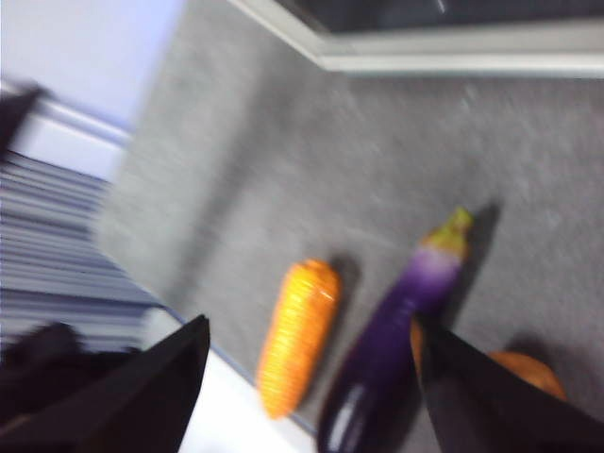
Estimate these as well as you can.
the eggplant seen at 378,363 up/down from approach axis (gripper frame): Down 11 cm
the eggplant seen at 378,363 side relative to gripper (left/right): Right
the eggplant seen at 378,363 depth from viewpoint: 27 cm
